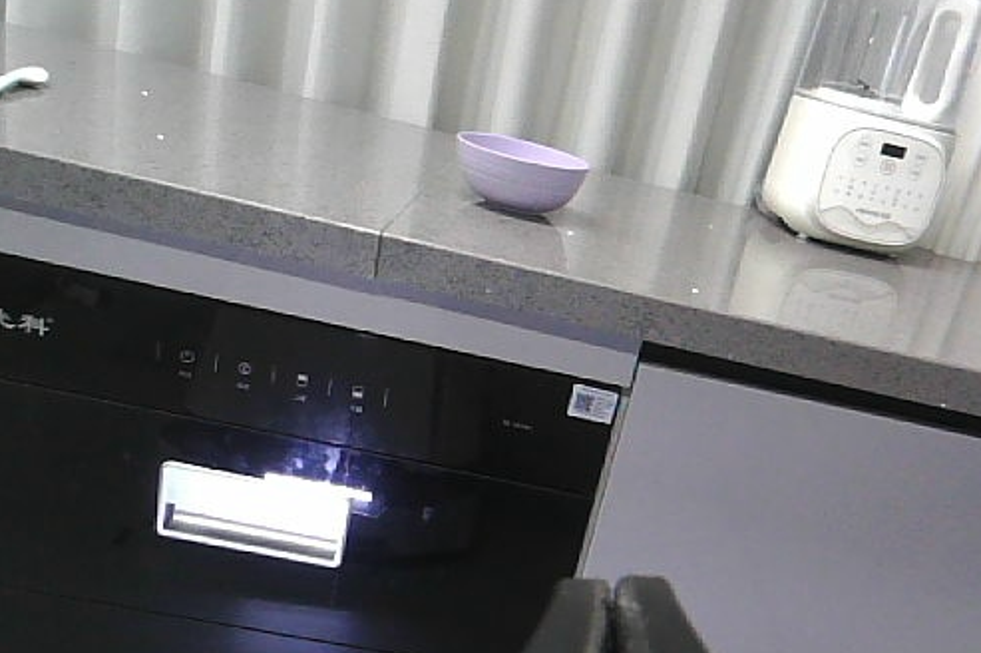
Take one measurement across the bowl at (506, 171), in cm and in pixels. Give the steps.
Real size ~ 11.8 cm
Edge pixels: (458, 159), (576, 189)
Size in the image = sqrt((576 - 458)**2 + (189 - 159)**2) = 122 px
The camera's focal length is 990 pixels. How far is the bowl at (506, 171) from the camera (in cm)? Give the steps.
Depth = focal length * real size / size in the image = 990 * 11.8 / 122 = 95.8 cm
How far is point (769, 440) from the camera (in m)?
0.892
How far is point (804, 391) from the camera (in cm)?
87.8
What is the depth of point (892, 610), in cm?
96.6
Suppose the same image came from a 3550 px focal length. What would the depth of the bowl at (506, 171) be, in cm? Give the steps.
Depth = focal length * real size / size in the image = 3550 * 11.8 / 122 = 343.4 cm
